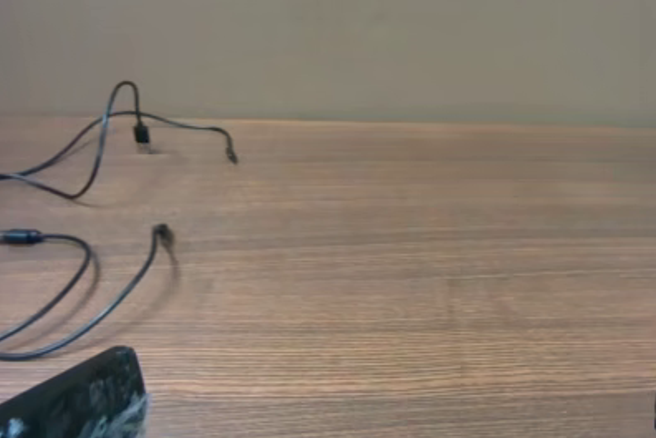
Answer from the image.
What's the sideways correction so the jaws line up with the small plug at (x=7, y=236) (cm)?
Left by 29.6 cm
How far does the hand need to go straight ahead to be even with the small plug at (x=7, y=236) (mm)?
Roughly 266 mm
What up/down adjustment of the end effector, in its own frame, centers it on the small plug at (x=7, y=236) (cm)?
Down by 13.2 cm
